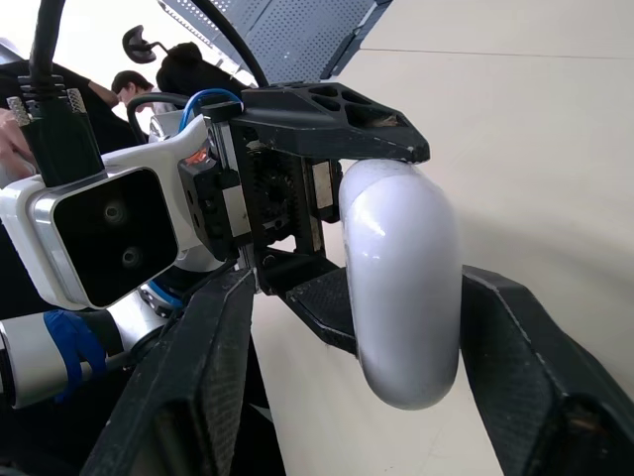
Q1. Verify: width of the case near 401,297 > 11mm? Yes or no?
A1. yes

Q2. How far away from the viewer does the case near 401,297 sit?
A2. 7.0cm

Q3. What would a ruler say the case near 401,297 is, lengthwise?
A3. 5.0cm

